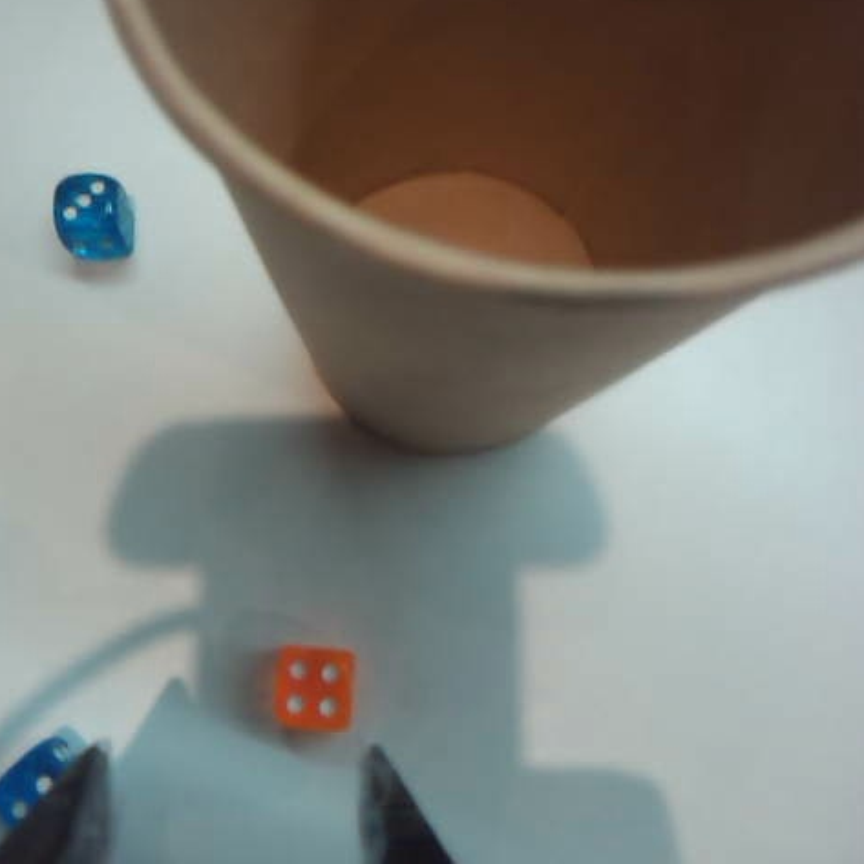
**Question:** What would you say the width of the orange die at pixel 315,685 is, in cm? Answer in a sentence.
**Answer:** The physical width of the orange die at pixel 315,685 comes out to 1.2 cm.

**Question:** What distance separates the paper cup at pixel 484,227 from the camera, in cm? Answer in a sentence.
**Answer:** The range from the camera to the paper cup at pixel 484,227 is 15.0 cm.

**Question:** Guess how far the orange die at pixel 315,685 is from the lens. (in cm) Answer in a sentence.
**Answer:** In camera coordinates, the orange die at pixel 315,685 has a depth of 12.5 cm.

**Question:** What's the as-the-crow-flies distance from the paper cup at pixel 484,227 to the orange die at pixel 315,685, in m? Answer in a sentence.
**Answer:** The orange die at pixel 315,685 lies at a distance from the paper cup at pixel 484,227 of about 0.085 m.

